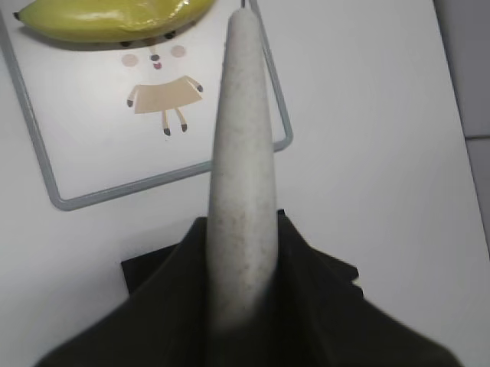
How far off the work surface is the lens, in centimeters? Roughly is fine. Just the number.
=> 34
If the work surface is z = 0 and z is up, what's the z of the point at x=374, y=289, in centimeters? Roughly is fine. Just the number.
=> 0
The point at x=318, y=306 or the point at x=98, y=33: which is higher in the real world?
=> point at x=318, y=306
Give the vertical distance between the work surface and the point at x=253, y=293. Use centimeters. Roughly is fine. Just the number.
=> 26
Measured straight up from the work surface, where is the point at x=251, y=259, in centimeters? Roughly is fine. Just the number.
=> 26
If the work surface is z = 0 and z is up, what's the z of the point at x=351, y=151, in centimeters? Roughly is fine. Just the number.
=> 0
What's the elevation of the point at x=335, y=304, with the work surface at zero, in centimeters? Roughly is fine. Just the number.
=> 28
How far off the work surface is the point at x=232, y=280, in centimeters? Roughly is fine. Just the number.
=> 26
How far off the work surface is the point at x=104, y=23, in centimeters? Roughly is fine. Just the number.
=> 3
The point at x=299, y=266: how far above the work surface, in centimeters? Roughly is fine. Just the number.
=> 26
